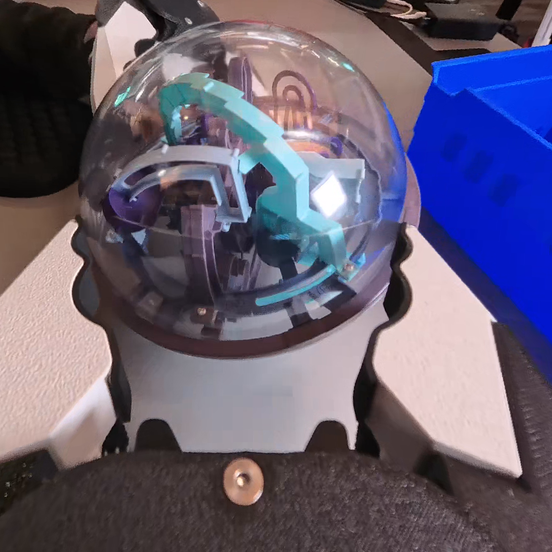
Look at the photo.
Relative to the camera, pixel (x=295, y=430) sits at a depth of 197 mm.
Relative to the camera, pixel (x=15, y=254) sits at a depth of 227 mm.
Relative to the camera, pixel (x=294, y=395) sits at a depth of 206 mm.
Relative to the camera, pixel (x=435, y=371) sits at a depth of 76 mm.
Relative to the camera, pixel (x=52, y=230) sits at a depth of 242 mm.
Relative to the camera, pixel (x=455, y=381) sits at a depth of 74 mm.
